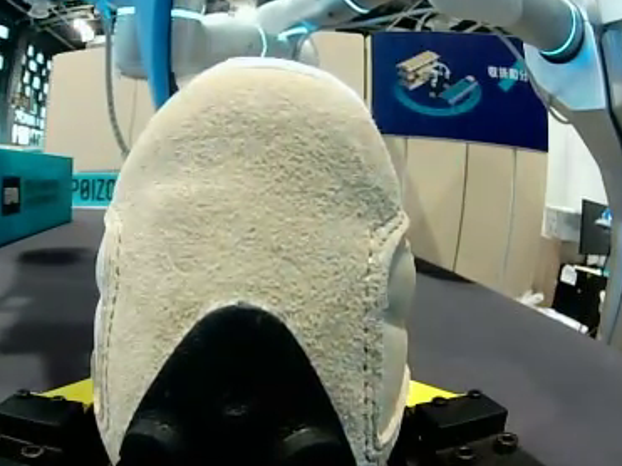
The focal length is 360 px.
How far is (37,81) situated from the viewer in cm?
487.6

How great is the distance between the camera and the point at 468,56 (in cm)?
167.2

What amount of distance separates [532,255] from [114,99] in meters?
3.425

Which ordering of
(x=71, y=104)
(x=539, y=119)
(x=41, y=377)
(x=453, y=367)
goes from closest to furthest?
(x=41, y=377) < (x=453, y=367) < (x=539, y=119) < (x=71, y=104)

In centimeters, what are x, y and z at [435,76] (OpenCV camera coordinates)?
(72.3, -86.5, 177.0)

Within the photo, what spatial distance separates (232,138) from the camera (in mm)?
59

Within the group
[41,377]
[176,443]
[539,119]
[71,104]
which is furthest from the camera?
[71,104]

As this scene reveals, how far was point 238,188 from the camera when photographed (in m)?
0.059

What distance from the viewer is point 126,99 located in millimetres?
2159

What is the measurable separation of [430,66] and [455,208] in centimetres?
102.0

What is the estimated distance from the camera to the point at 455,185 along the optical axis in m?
2.347

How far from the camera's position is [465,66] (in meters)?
1.693

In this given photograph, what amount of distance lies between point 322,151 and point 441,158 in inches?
97.02

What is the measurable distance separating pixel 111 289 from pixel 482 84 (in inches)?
81.60

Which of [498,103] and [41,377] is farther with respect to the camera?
[498,103]

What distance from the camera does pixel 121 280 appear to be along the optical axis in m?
0.057

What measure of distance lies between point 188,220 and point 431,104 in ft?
6.608

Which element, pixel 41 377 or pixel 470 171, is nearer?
pixel 41 377

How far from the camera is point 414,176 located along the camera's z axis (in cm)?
228.6

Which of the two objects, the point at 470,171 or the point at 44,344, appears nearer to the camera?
the point at 44,344

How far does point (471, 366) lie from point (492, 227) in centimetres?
252.9

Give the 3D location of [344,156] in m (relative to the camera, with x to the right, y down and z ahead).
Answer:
(0.006, -0.014, 0.064)

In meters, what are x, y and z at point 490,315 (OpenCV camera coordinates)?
(0.173, 0.076, 0.300)
